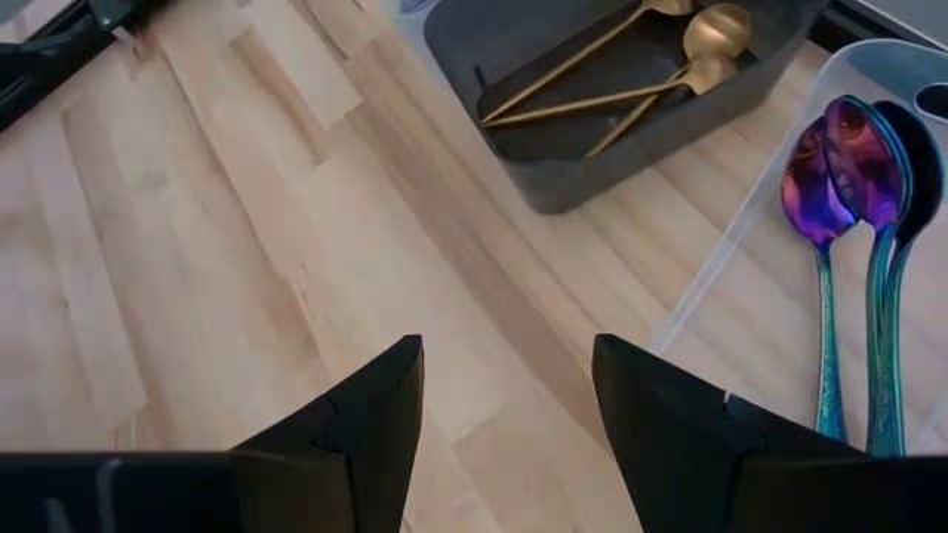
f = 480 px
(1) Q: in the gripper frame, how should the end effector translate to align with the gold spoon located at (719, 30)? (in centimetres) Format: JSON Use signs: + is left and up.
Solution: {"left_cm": -15.4, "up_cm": 9.4}
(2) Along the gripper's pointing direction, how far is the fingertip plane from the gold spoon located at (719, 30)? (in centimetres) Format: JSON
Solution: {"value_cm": 25.6}
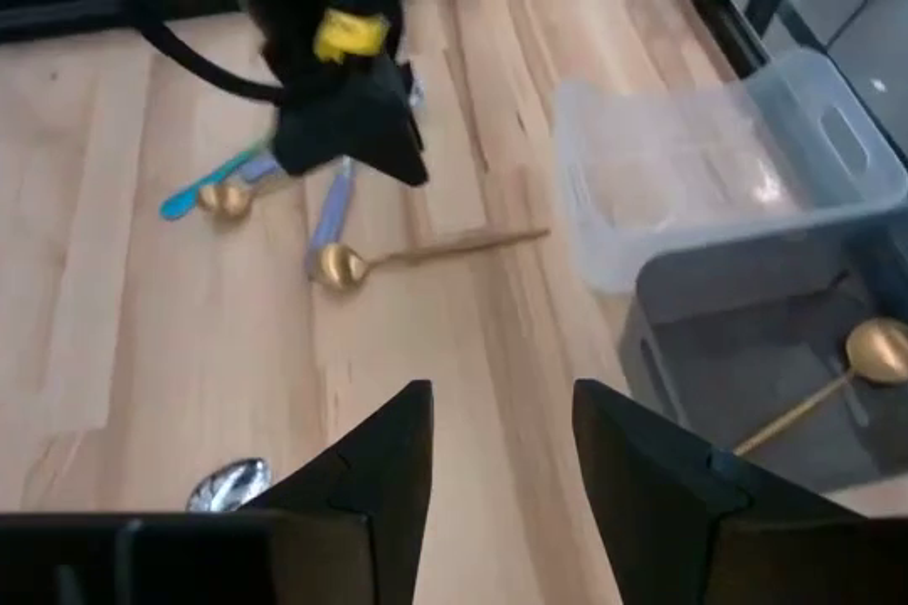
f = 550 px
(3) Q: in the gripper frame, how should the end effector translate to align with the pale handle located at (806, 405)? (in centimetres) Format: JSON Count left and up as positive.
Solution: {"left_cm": -21.3, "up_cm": -12.6}
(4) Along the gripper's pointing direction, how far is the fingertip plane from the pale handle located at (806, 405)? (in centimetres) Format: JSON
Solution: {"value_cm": 20.6}
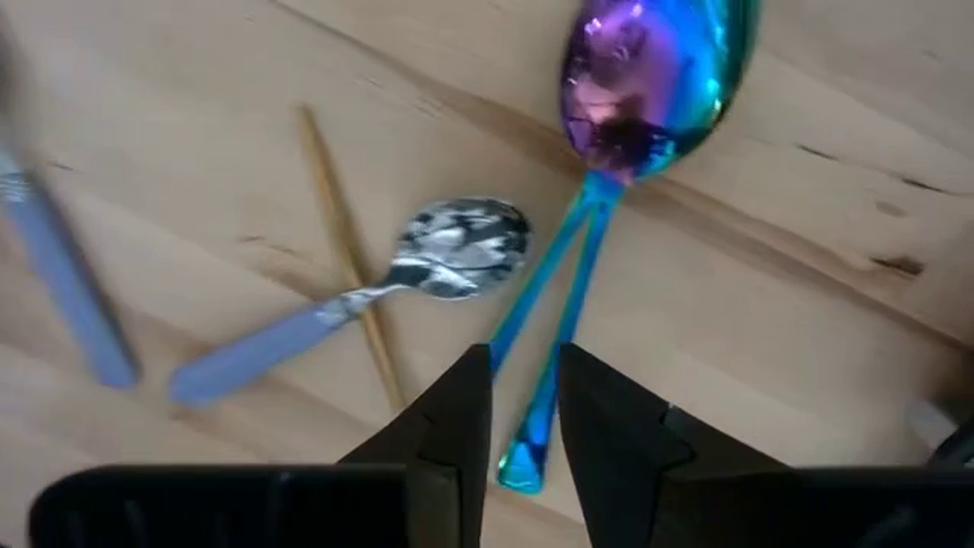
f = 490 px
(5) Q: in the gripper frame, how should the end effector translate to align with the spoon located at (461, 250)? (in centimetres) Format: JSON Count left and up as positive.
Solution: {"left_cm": 1.7, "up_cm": 0.5}
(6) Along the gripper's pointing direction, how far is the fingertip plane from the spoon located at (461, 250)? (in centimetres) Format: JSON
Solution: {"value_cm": 6.4}
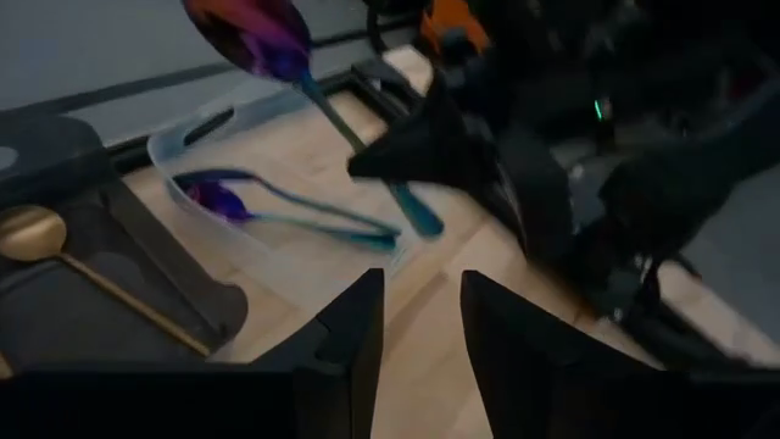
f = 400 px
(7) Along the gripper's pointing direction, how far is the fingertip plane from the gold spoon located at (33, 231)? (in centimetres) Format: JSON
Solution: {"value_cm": 15.4}
